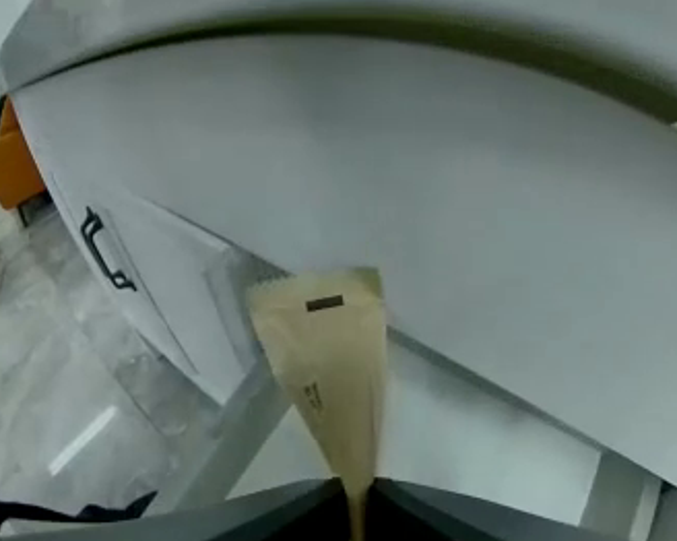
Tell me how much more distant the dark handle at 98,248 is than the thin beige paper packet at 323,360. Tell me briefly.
Close to 260 mm.
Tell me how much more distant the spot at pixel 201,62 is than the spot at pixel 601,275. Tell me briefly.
Close to 40 mm.
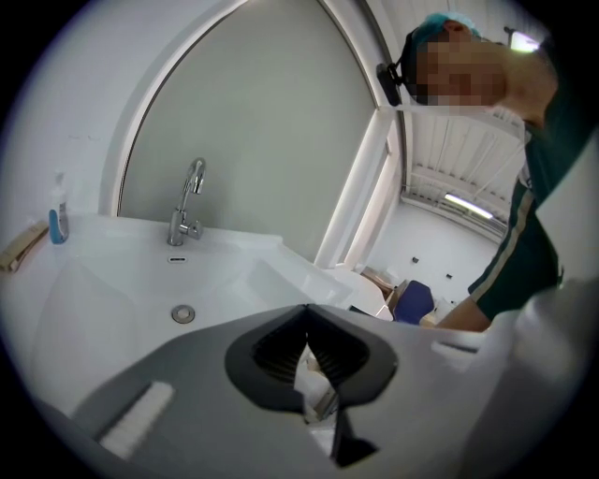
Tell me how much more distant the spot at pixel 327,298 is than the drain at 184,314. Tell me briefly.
Close to 173 mm.
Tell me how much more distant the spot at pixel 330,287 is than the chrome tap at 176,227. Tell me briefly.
Close to 219 mm.
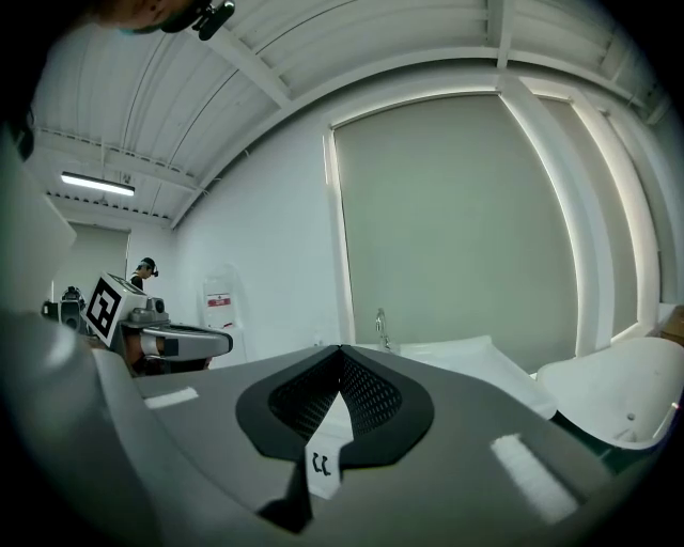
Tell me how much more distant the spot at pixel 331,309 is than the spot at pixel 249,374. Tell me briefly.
Close to 843 mm.
